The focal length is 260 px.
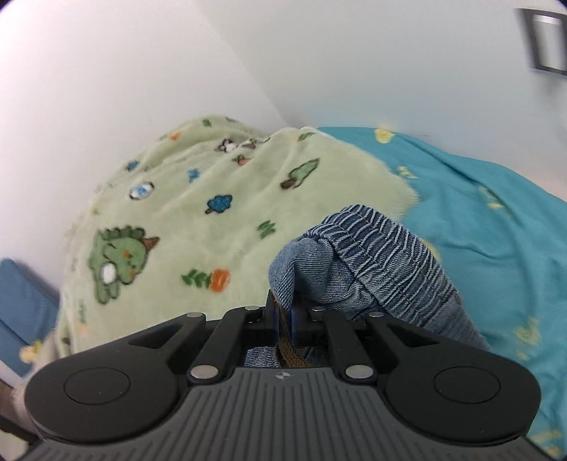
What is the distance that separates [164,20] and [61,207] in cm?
78.1

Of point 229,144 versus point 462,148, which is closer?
point 462,148

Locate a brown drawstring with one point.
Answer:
(289,354)

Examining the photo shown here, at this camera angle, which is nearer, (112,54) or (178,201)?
(178,201)

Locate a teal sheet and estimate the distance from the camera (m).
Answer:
(488, 220), 0.264 m

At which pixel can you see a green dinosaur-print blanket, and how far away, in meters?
[184, 220], 0.466 meters

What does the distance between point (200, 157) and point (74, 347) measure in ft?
1.87

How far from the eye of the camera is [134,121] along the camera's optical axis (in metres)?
0.76

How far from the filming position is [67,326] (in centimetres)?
50.0

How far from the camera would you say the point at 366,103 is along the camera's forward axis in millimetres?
530

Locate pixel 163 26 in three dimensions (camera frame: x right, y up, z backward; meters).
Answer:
(-0.430, 0.723, -0.647)

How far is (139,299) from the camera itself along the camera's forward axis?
16.16 inches

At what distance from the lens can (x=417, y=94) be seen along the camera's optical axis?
388mm

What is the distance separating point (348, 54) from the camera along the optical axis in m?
0.44

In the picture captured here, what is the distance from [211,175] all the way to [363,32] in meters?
0.42

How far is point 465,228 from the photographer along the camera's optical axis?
27.6 centimetres

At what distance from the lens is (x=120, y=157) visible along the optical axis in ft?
2.56

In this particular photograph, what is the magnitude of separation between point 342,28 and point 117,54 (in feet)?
2.51

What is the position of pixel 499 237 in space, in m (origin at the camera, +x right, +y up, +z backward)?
(0.256, -0.007, -0.239)

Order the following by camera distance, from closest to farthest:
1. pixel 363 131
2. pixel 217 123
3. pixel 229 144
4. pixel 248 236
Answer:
pixel 248 236
pixel 363 131
pixel 229 144
pixel 217 123
